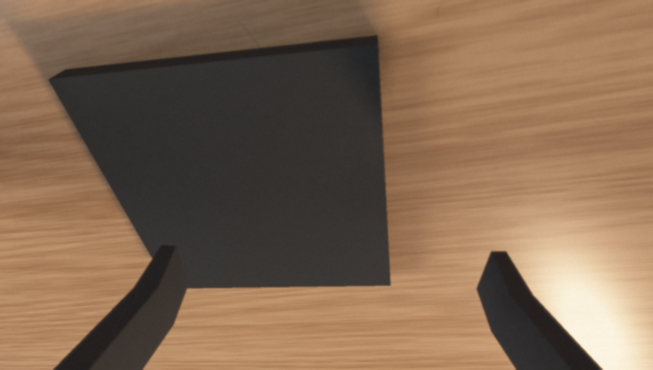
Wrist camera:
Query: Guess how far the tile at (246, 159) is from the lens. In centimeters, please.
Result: ~13.5cm
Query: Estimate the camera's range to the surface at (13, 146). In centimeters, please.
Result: ~15.2cm
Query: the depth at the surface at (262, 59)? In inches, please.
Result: ~4.4in
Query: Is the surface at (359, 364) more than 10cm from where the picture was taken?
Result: yes
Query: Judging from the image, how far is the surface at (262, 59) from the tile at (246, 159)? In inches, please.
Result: ~1.4in
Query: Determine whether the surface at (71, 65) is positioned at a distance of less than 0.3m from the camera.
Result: yes
